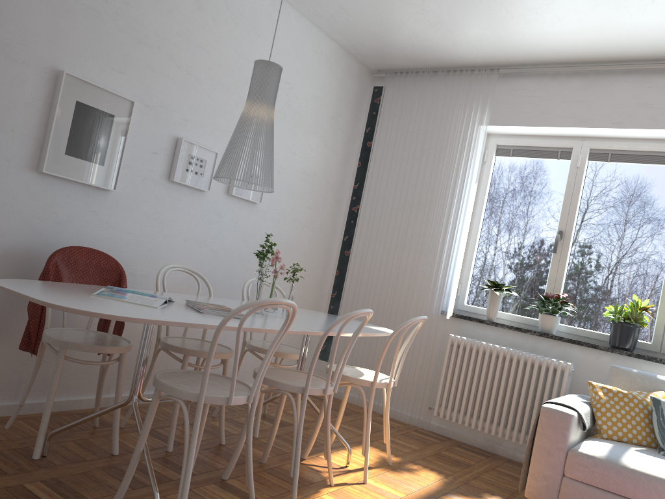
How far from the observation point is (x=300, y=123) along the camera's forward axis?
4513 mm

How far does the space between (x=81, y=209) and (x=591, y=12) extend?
3190 millimetres

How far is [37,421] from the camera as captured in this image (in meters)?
2.96

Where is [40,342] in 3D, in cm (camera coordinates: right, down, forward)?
(-137, 39, 271)

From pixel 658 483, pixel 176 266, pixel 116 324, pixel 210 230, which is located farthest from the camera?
pixel 210 230

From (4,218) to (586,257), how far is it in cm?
380

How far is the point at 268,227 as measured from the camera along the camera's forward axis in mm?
4396

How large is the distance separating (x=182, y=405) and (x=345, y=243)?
10.6 feet

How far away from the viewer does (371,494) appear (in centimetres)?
289

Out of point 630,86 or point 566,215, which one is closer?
point 630,86

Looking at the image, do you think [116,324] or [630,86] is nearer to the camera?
[116,324]

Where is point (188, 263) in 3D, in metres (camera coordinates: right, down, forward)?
(-0.95, 0.03, 3.80)

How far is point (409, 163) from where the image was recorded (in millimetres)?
4832

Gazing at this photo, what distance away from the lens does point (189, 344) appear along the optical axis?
3.17 meters

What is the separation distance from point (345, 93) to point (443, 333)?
7.17 feet

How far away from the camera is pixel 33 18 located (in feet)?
9.11

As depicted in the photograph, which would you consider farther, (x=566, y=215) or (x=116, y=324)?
(x=566, y=215)

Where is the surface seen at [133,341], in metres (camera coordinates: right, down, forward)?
(-1.22, 0.50, 3.54)

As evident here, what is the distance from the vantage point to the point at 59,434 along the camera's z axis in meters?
2.85

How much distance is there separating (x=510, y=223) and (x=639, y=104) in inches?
48.6

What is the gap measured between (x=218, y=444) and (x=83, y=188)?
1.58 meters

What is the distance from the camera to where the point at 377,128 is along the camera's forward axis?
5041mm

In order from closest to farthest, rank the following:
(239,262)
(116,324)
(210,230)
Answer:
(116,324), (210,230), (239,262)
